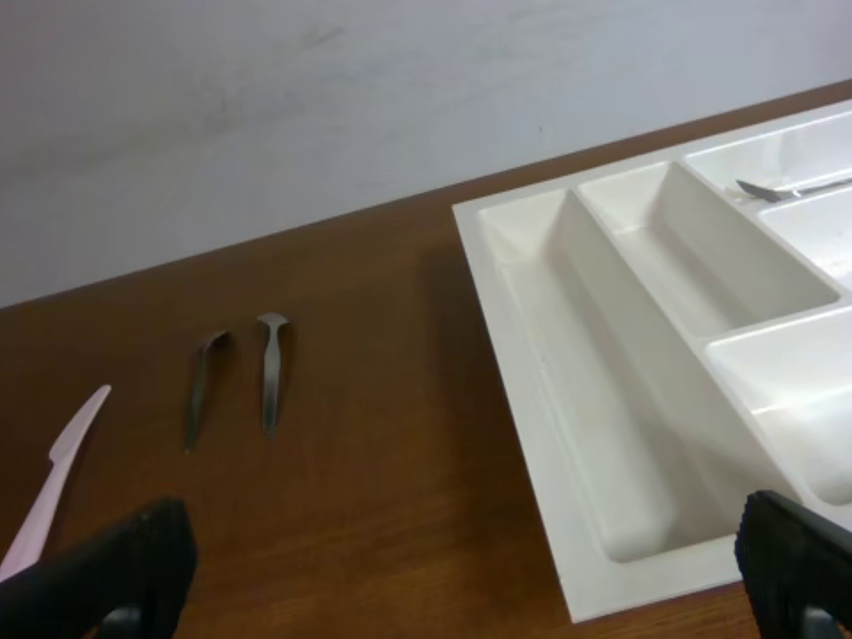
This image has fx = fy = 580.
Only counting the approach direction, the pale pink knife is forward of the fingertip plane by 6.5 inches.
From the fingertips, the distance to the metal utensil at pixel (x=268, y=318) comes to 16.4 inches.
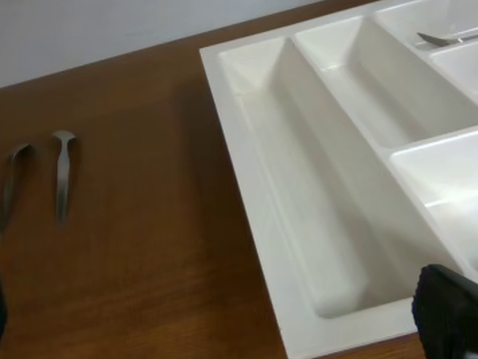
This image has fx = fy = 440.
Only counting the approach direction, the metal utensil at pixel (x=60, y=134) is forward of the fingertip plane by 14.1 inches.
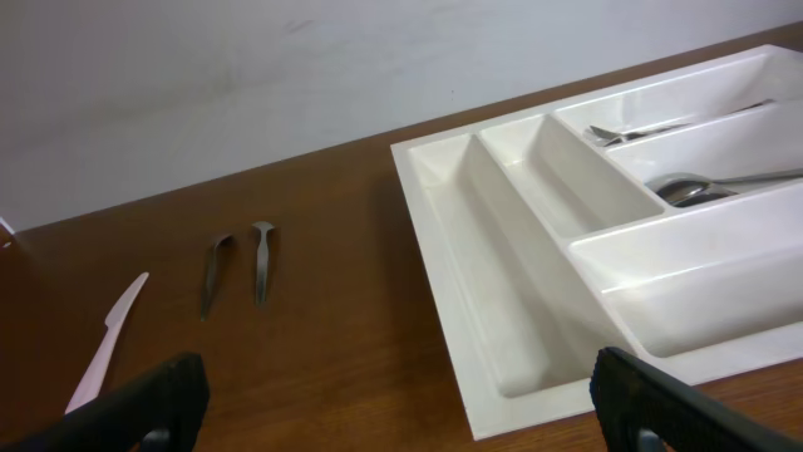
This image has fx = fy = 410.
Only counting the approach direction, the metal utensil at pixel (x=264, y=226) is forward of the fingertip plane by 13.6 inches.
